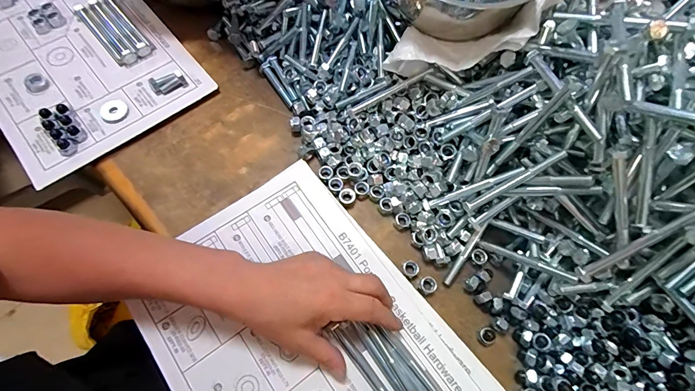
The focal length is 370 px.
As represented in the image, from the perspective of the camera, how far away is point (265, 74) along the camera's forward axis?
0.47m

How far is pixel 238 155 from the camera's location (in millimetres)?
442

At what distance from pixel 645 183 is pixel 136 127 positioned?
523 mm

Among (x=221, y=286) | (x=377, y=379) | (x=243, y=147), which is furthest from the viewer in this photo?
(x=243, y=147)

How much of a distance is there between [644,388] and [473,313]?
150mm

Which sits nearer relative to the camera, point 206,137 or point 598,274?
point 598,274

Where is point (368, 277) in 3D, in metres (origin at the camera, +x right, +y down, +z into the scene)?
(0.019, 0.075, 0.339)

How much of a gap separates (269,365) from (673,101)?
1.345 ft

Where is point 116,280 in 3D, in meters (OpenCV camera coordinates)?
(-0.181, 0.067, 0.291)

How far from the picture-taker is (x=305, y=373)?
13.56 inches

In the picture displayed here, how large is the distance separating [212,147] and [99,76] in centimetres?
18.3

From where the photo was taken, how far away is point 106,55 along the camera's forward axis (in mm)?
481

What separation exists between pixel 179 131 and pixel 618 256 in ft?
1.56

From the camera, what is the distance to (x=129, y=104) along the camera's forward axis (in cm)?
45.3

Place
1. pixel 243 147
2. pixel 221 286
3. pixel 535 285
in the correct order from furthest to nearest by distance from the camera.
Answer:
pixel 243 147 → pixel 535 285 → pixel 221 286

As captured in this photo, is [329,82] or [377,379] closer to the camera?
[377,379]

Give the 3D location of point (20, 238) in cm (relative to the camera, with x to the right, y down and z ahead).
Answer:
(-24.4, 3.2, 27.7)

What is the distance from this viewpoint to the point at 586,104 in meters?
0.32

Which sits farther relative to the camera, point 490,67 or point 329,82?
point 329,82

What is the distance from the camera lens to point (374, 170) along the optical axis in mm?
427

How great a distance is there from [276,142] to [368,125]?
0.12m

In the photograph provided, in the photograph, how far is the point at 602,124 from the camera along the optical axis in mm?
324

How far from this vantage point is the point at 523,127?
356 mm
